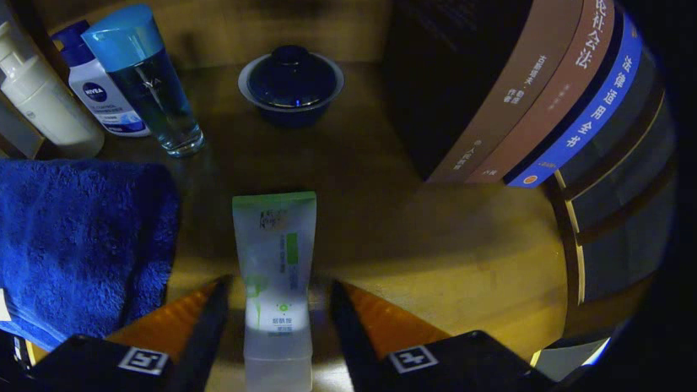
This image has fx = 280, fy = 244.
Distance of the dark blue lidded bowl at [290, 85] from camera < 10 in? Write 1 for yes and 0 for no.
1
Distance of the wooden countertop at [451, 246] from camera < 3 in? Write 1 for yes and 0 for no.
0
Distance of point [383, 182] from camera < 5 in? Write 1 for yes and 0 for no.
0
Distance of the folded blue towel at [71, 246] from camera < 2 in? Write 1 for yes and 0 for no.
0
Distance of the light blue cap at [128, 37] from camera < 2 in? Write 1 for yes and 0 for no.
0
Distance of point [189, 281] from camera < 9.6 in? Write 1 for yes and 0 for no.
1
